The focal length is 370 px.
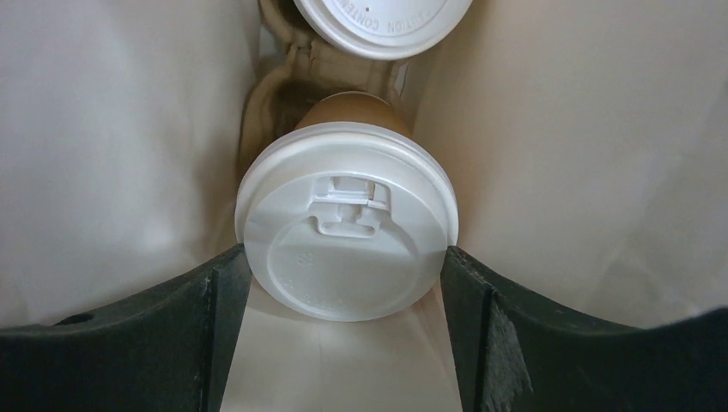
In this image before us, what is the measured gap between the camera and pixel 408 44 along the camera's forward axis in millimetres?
165

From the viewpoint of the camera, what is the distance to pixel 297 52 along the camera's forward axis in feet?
0.647

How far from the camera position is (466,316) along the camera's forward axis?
0.370 ft

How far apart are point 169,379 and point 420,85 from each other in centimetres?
19.1

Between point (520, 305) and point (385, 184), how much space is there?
55 mm

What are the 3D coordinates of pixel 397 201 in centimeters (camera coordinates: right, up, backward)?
(1.1, 0.3, -12.5)

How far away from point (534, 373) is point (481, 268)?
48 millimetres

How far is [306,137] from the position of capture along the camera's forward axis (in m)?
0.125

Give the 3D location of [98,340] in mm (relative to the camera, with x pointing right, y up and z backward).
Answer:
(-44, -22, -61)

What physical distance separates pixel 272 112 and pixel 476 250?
0.135 m

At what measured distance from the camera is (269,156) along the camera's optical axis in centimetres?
12.8

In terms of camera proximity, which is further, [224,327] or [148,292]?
[224,327]

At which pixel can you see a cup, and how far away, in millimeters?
(343, 240), 138 millimeters

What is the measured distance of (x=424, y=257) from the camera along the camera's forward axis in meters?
0.140

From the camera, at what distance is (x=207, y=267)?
0.116 meters

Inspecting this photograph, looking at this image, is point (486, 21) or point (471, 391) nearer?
point (471, 391)

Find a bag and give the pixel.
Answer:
[112,145]

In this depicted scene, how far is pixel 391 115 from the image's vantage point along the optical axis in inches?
7.44

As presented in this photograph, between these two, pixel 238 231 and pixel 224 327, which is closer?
pixel 224 327
